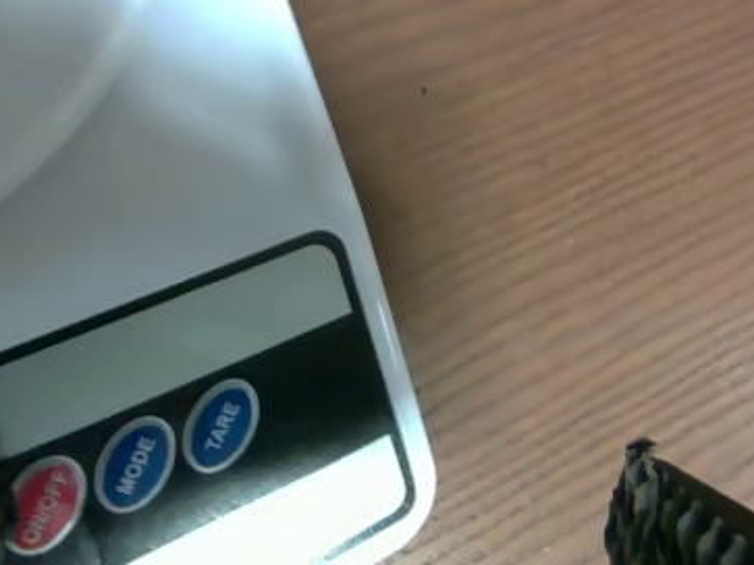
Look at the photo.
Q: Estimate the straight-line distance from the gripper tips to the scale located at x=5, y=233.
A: Close to 56 mm.
